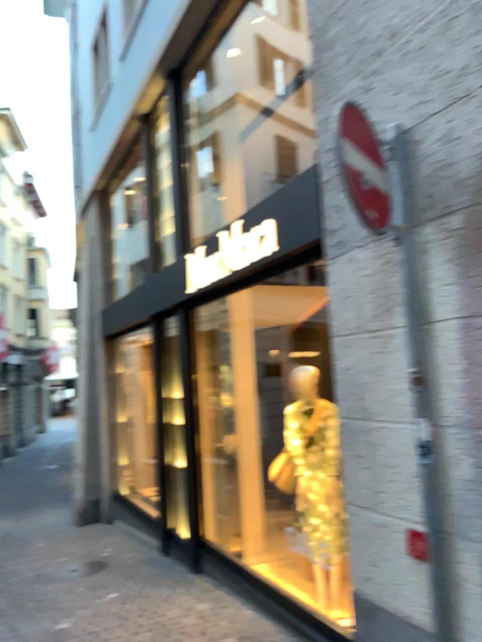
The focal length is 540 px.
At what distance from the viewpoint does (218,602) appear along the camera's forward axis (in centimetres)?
420

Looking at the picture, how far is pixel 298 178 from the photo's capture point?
3.18 m

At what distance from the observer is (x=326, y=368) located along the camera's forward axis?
14.0 feet

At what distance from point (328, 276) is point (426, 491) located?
121 cm

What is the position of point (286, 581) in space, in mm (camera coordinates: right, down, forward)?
(356, 2065, 4160)

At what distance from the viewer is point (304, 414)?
4438 millimetres

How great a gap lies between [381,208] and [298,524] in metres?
2.86

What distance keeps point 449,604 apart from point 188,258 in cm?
342

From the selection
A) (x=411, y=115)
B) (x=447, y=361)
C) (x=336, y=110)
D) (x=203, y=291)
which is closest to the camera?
(x=447, y=361)

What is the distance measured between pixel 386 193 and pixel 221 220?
8.11ft

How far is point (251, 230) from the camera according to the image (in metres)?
3.77

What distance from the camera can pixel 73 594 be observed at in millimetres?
4617

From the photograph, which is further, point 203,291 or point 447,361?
point 203,291

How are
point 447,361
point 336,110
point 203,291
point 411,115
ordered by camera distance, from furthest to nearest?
point 203,291
point 336,110
point 411,115
point 447,361

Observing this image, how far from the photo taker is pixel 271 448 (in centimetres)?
474

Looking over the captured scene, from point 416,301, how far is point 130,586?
3.74m

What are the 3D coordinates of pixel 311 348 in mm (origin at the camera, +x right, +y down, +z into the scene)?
(584, 283, 4422)

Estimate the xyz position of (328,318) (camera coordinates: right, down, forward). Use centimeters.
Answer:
(49, 2, 295)

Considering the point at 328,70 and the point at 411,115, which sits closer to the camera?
the point at 411,115

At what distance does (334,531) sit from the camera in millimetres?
2912

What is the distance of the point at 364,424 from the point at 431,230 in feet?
3.31

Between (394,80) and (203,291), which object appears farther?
(203,291)

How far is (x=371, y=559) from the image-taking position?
265cm
